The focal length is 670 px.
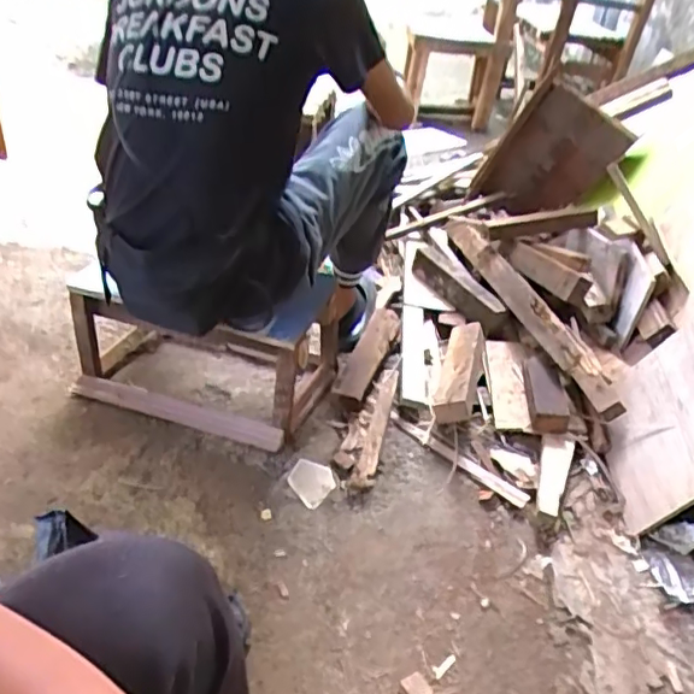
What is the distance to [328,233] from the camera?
44.19 inches

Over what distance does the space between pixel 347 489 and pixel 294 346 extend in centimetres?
26.4

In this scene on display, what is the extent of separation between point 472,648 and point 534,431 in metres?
0.463

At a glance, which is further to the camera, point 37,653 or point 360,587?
point 360,587

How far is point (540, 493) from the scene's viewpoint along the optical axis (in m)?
1.131

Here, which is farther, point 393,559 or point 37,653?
point 393,559

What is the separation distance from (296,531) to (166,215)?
510 millimetres

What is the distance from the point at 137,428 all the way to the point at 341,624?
0.523 metres

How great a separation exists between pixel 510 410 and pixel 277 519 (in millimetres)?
517

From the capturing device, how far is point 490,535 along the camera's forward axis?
43.08 inches

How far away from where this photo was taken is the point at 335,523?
109.4 centimetres

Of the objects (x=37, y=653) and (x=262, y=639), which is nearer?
(x=37, y=653)

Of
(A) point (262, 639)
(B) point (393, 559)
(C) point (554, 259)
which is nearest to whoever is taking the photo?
(A) point (262, 639)

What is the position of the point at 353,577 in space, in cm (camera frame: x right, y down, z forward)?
(1.0, 34.0, 99.2)

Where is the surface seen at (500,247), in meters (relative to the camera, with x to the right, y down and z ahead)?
(0.380, -0.246, 1.663)

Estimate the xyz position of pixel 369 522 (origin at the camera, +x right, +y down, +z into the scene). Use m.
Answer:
(0.036, 0.285, 1.091)

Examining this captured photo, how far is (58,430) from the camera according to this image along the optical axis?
121.8cm

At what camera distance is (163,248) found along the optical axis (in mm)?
903

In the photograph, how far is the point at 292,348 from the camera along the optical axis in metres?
1.105

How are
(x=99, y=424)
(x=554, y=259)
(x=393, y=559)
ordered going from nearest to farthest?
(x=393, y=559) < (x=99, y=424) < (x=554, y=259)

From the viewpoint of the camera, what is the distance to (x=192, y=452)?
46.40 inches

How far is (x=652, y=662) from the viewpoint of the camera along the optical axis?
3.027 ft

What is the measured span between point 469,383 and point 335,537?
1.306ft
